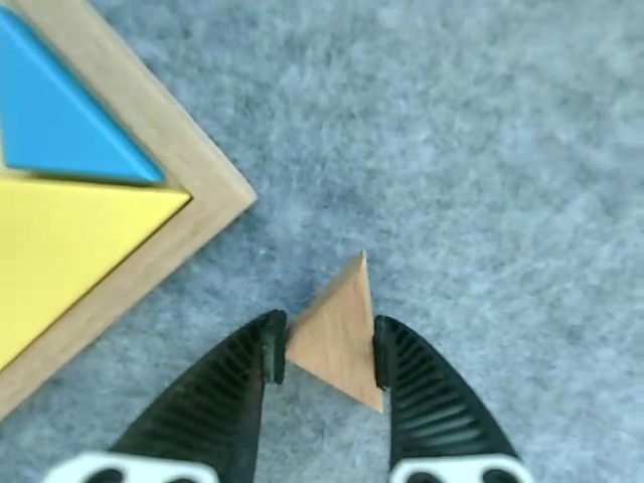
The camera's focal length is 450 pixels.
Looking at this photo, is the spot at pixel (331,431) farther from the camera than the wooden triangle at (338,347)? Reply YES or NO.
YES.

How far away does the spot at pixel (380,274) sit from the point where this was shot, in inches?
4.8 in.

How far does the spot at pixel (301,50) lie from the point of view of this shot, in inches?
Looks like 4.2 in.

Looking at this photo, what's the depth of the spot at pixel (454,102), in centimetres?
The camera is 11.0 cm from the spot at pixel (454,102).

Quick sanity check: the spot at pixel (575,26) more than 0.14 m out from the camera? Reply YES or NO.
NO.

